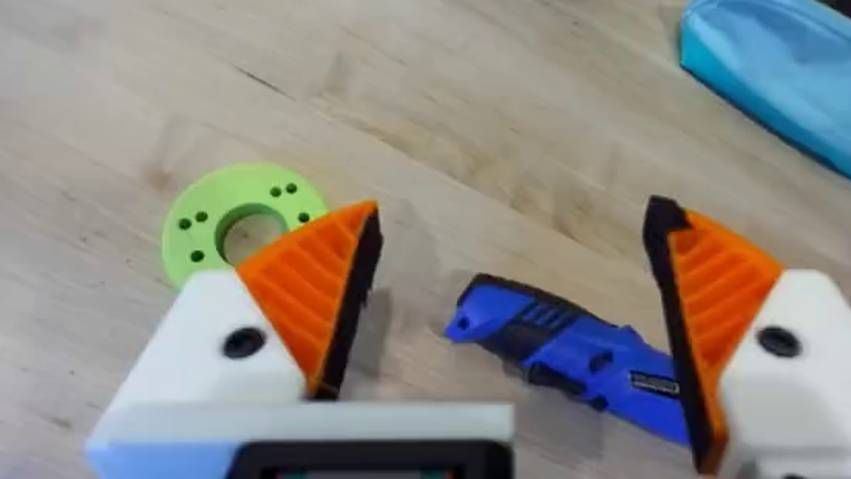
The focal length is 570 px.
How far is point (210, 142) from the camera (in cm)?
33.9
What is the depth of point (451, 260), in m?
0.361
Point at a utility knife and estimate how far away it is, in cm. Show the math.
Pixel: (581, 356)
Opposite edges: (565, 392), (597, 317)
Size in the image = √((597 - 565)² + (392 - 317)²) = 82 px
Real size ≈ 4.7 cm
Depth = focal length · real size / size in the image = 570 · 4.7 / 82 = 32.7 cm
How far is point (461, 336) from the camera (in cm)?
32.2
